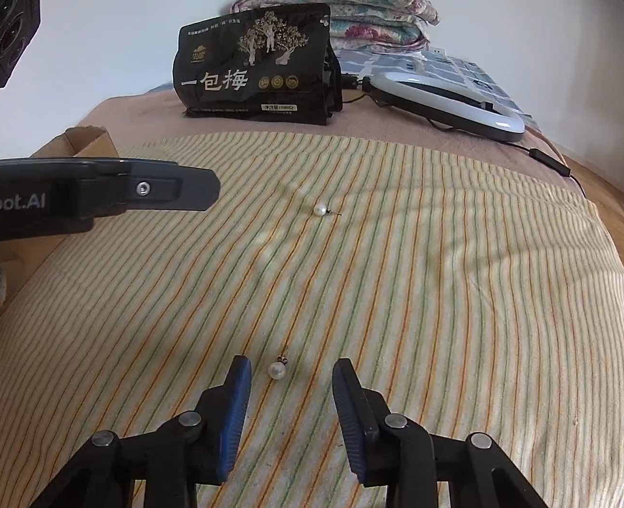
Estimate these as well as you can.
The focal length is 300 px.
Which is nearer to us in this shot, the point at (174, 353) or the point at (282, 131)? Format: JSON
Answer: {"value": "point at (174, 353)"}
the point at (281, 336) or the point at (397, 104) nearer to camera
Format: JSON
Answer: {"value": "point at (281, 336)"}
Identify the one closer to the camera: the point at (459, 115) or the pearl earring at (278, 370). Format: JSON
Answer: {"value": "pearl earring at (278, 370)"}
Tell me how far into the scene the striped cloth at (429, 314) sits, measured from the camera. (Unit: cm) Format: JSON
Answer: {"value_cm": 15}
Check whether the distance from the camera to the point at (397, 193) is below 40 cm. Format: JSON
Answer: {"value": true}
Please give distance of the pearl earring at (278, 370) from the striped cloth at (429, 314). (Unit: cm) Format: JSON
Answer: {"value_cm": 8}
